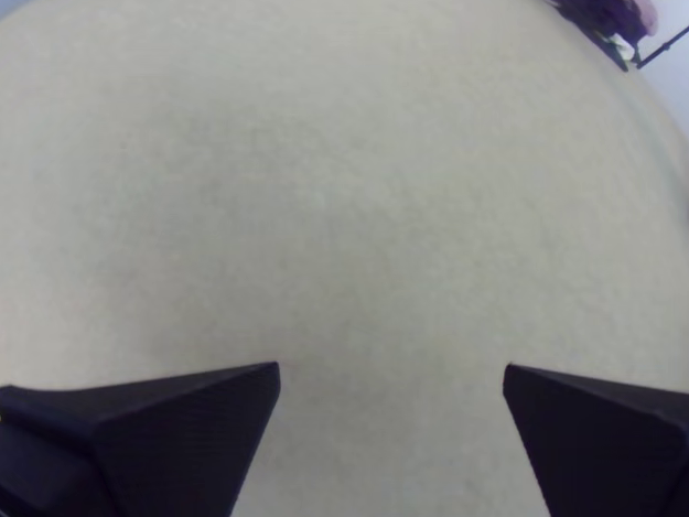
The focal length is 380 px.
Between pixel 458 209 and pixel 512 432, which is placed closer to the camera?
pixel 512 432

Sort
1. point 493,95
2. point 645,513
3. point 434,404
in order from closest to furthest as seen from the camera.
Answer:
point 645,513
point 434,404
point 493,95

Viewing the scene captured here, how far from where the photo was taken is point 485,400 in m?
0.20

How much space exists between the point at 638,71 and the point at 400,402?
0.79 metres

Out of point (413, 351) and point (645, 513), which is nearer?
point (645, 513)

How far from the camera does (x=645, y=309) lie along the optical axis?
0.28m

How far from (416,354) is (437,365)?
0.56 inches

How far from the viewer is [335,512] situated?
159 mm

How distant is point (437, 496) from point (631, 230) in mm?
318

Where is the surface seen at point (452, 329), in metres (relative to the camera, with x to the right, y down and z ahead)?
(0.062, 0.041, 0.210)

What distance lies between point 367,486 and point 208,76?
0.26 meters

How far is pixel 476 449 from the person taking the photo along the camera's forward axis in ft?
0.62

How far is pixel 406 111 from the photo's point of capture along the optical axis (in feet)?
0.84

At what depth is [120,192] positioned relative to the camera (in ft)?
0.60

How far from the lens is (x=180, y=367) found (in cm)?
16.4

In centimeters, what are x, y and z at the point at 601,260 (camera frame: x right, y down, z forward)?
(21.9, -0.1, 27.3)

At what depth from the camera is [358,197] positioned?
0.725ft

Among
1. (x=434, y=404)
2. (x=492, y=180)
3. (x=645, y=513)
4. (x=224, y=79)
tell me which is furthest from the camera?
(x=492, y=180)

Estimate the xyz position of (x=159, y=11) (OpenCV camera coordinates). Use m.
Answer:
(-0.153, -0.196, 0.230)

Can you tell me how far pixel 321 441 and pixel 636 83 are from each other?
2.425 ft

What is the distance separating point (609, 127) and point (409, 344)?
0.39 meters

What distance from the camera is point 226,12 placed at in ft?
0.80

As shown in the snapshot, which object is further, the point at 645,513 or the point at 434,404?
the point at 434,404
